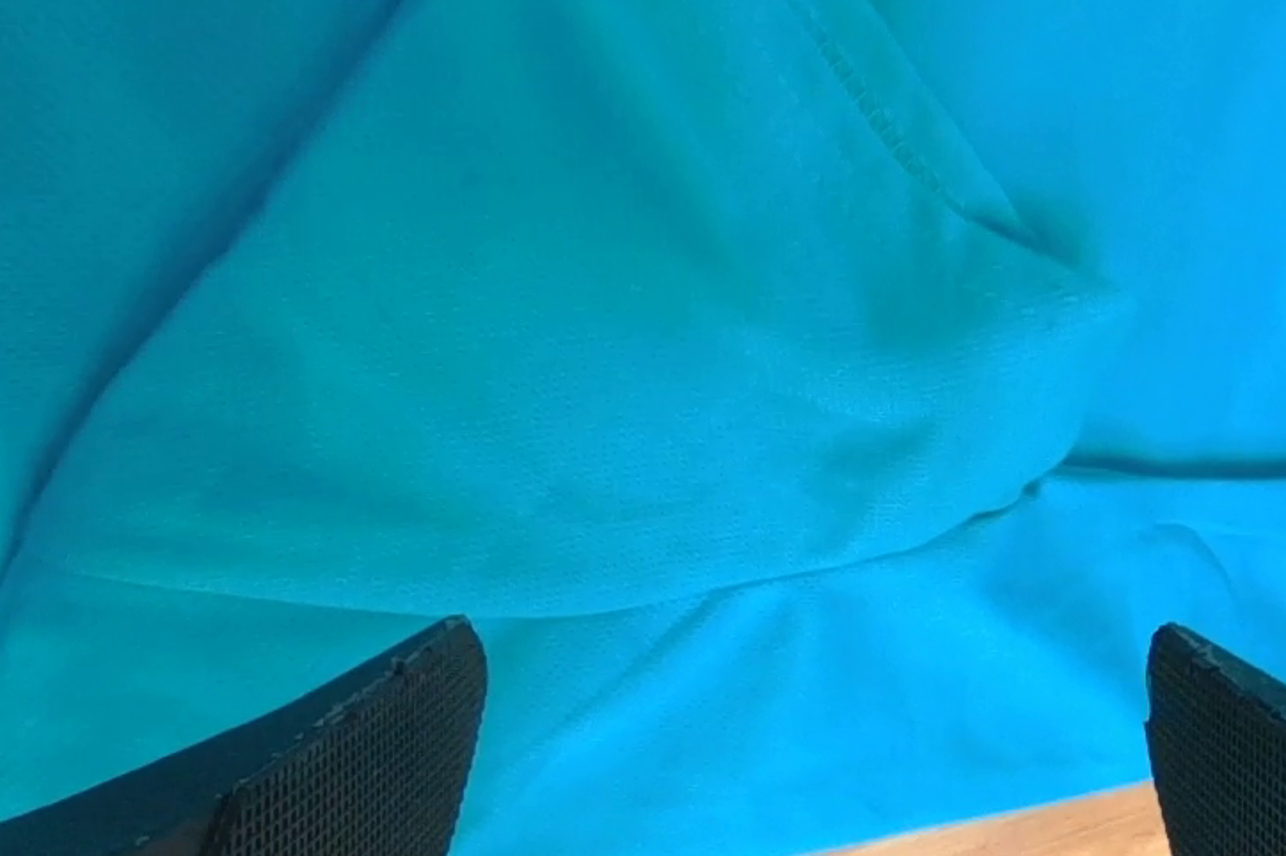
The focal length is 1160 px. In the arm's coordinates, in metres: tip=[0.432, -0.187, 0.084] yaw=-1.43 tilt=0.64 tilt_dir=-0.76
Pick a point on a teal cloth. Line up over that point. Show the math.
Teal cloth: at (837, 272)
Spot straight below the gripper: (606, 430)
Error right in the picture ≈ 0.047 m
Error up in the picture ≈ 0.022 m
Picture right, in the arm's axes = (cos(yaw), sin(yaw)) = (cos(-1.43), sin(-1.43)) = (0.140, -0.990)
Picture up, in the arm's axes = (-sin(yaw), cos(yaw)) = (0.990, 0.140)
Move = error right × picture right + error up × picture up = 0.047 × (0.140, -0.990) + 0.022 × (0.990, 0.140) = (0.028, -0.043) m
Goal = tip + move = (0.432, -0.187) + (0.028, -0.043) = (0.460, -0.230) m
Length of the move = √(0.028² + (-0.043)²) = 0.051 m
Lined up before the move (within 0.02 m)? 0.051 ≥ 0.02, so no
